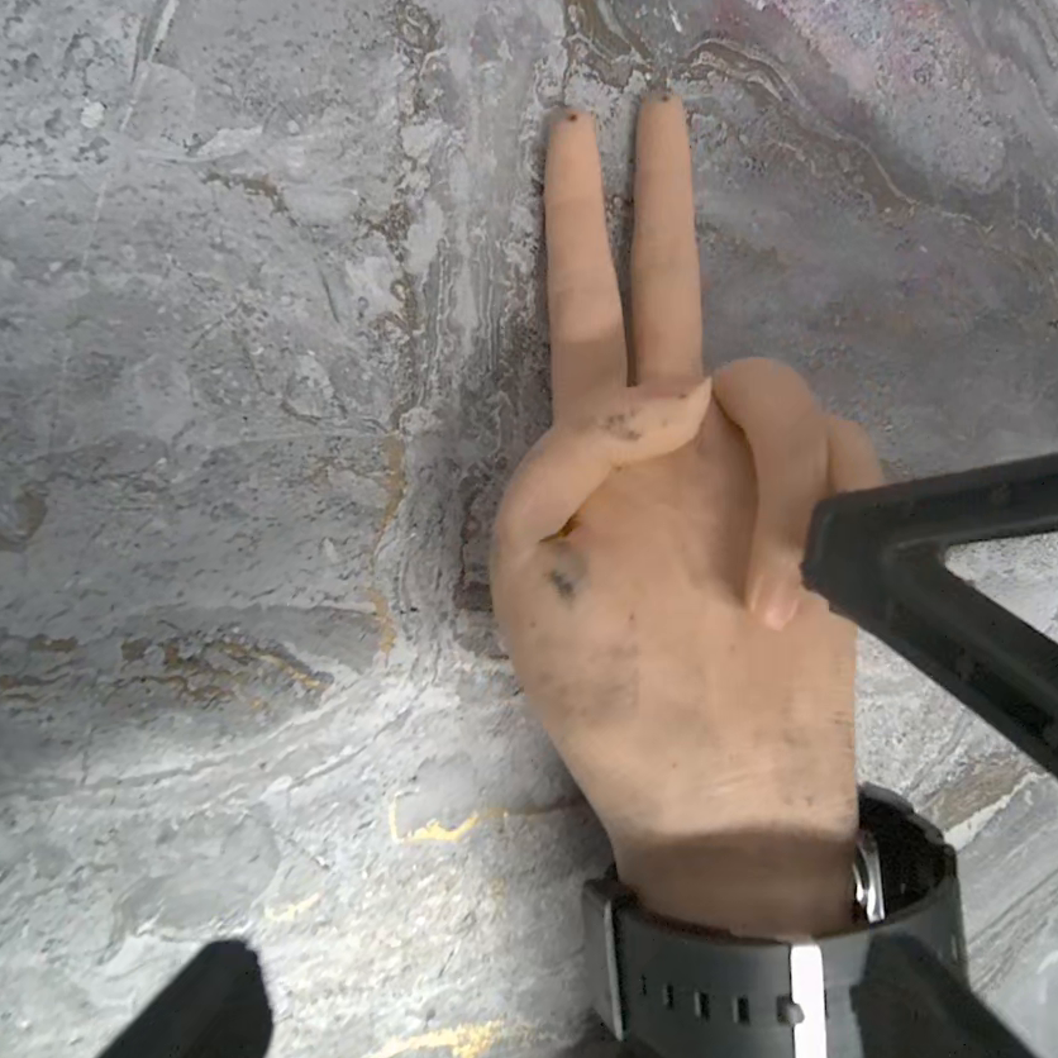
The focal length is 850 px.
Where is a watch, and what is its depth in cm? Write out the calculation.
Pixel: (733, 1005)
Edges: (599, 1012), (958, 895)
Size in the image = √((958 - 599)² + (1012 - 895)²) = 378 px
Actual size ≈ 7.8 cm
Distance from the camera = focal length × actual size / size in the image = 850 × 7.8 / 378 = 17.5 cm
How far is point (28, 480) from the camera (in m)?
0.164
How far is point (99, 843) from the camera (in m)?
0.165
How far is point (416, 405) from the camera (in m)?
0.196
